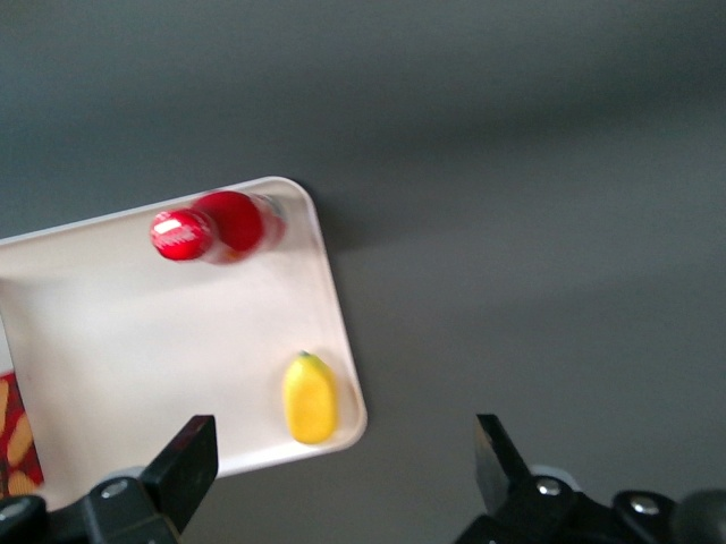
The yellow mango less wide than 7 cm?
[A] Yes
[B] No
A
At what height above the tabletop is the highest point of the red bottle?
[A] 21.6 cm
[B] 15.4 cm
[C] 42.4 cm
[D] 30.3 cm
B
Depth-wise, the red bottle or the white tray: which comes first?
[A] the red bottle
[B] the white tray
A
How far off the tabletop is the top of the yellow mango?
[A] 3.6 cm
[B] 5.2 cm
A
